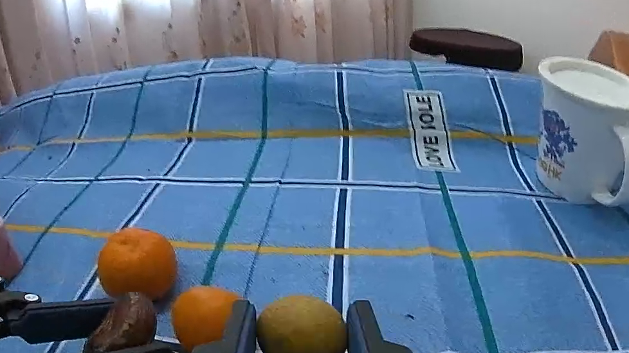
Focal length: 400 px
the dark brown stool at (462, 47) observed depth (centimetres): 167.4
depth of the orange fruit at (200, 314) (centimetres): 16.5
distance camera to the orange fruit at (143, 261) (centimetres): 19.7
